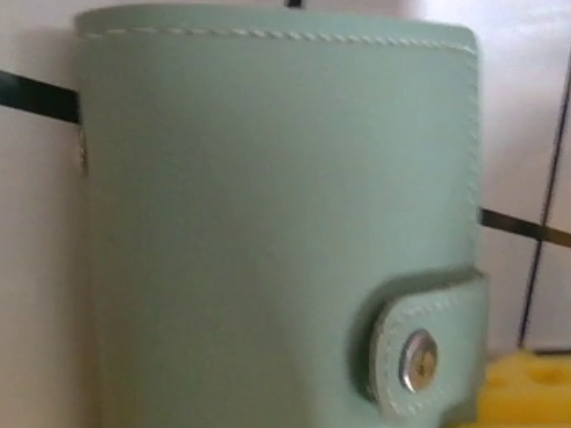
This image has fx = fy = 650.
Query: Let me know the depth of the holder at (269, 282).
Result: roughly 8.5 centimeters
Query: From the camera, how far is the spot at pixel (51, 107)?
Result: roughly 8.1 centimeters
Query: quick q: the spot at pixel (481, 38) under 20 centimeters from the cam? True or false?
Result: true
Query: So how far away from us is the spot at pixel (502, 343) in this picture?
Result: roughly 16.9 centimeters
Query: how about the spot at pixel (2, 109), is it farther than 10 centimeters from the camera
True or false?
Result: false
